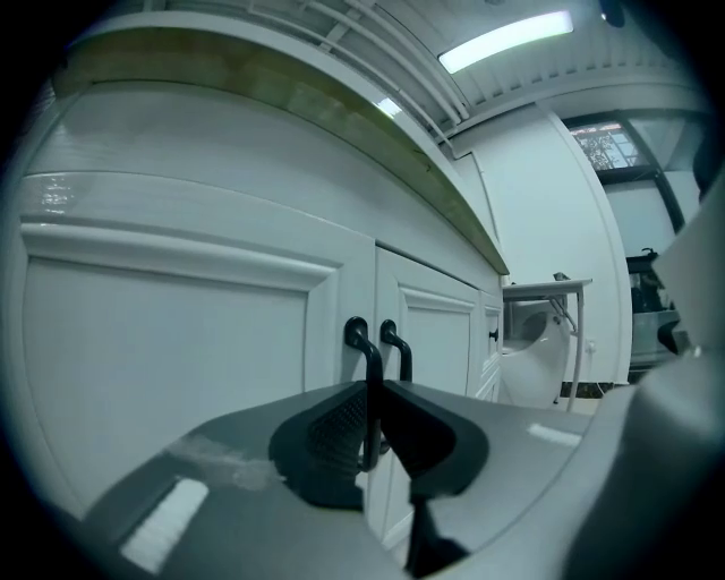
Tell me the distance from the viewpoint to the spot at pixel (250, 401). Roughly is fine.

Maybe 9 cm.

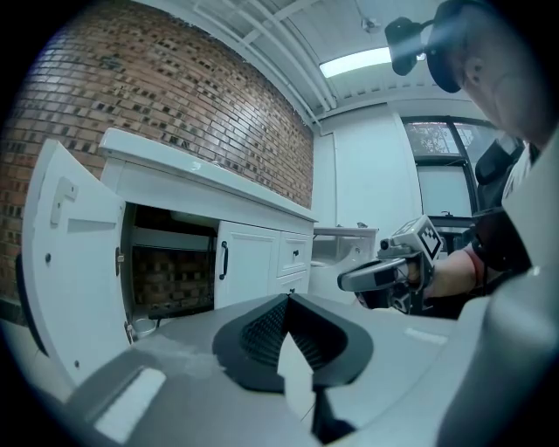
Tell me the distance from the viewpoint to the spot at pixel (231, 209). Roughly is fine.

Maybe 43 cm.

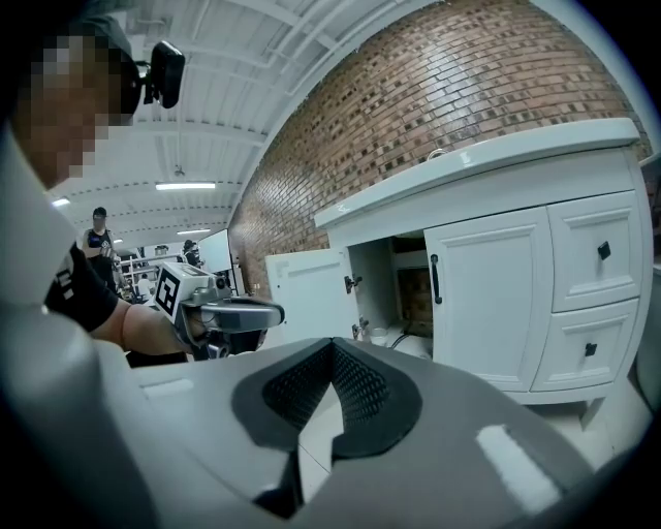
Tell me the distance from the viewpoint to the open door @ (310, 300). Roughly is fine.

Maybe 43 cm.

